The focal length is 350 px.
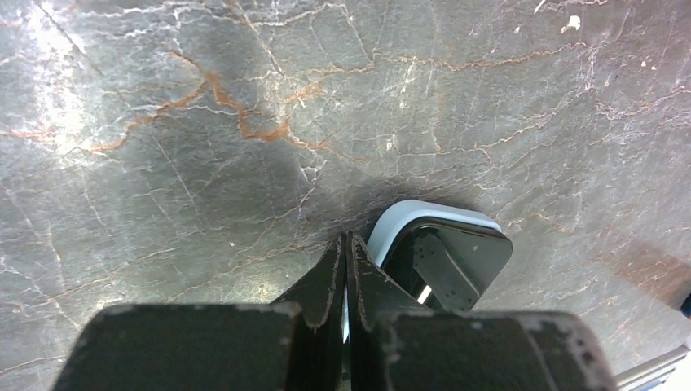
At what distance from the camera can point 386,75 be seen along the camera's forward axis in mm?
125

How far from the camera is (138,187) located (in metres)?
0.108

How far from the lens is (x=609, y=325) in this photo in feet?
1.136

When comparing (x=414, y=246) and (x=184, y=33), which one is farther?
(x=414, y=246)

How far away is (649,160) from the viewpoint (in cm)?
22.8

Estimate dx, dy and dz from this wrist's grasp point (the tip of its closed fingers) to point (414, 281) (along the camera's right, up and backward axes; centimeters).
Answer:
(3.2, -2.2, -2.1)

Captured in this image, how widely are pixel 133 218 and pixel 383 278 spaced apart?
8.2 centimetres

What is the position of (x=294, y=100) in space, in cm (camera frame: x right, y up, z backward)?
(-1.9, 3.1, -11.6)

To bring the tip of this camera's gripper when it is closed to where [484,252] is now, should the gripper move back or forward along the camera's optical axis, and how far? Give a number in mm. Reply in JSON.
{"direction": "forward", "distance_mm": 30}

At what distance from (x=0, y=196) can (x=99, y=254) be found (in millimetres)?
29

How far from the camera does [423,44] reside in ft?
0.410

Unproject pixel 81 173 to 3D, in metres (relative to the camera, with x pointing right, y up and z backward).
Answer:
(-0.078, 0.006, -0.100)

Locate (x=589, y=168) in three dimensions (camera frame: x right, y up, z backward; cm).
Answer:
(13.9, 1.6, -20.4)

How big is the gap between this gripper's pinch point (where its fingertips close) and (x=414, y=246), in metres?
0.031

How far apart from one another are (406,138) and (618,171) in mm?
167

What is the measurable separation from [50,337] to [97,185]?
61 millimetres

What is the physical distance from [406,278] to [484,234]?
0.045 meters

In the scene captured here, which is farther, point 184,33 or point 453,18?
point 453,18

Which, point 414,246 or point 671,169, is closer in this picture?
point 414,246

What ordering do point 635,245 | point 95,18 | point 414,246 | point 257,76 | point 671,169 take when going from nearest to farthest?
point 95,18, point 257,76, point 414,246, point 671,169, point 635,245

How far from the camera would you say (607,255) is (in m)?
0.269

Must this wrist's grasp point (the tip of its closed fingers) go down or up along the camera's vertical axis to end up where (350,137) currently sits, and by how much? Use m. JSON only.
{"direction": "up", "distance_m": 0.041}

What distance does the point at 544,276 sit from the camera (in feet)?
0.797

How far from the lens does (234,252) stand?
0.436 feet

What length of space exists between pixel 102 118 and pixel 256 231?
0.060 m

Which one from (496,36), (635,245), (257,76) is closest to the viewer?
(257,76)

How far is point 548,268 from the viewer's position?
0.240m
